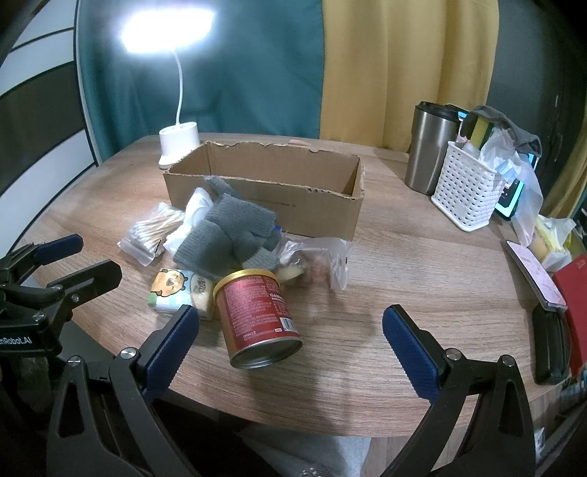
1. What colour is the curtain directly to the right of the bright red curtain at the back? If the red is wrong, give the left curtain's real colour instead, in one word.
Teal
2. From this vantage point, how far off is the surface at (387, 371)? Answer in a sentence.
It's roughly 15.7 cm from the lens.
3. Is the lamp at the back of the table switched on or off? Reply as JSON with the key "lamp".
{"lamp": "on"}
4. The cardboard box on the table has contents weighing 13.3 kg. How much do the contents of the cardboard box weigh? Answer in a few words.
13.3 kg
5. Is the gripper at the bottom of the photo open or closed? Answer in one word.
Open
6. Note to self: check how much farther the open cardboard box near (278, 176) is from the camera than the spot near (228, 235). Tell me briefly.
14.1 cm farther.
